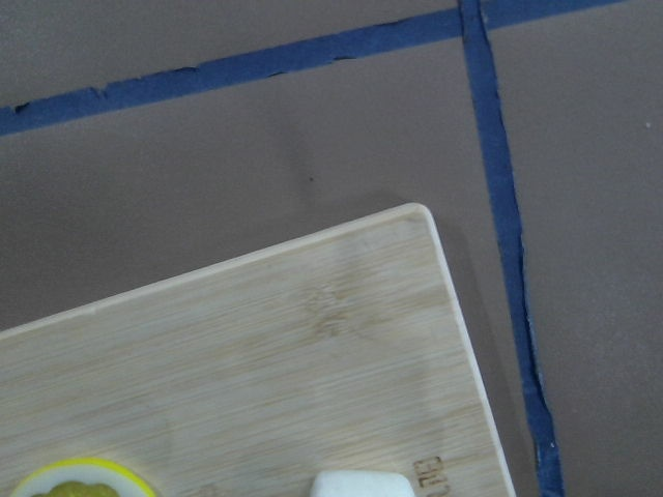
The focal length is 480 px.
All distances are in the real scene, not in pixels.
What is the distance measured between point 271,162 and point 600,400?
151 millimetres

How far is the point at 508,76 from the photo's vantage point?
0.170 metres

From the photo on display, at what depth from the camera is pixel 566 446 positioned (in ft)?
0.597

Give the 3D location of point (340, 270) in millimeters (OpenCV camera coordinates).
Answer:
(3, 7, 165)

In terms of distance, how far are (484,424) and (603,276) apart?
0.227 feet

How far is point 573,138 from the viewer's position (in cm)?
17.2

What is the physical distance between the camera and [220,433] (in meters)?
0.169

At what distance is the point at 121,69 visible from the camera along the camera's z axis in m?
0.170

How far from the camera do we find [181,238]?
176 millimetres

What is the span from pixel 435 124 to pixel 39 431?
177 mm

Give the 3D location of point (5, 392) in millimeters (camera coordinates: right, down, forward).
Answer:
(-115, 50, 168)

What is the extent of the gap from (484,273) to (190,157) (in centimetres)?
11.4

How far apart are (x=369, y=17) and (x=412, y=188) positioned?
62 mm

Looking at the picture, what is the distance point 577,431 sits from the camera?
181 mm

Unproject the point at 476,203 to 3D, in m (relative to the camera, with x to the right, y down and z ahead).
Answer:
(0.052, -0.017, 0.174)

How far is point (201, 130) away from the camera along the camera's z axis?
172mm

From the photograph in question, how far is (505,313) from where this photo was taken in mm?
177
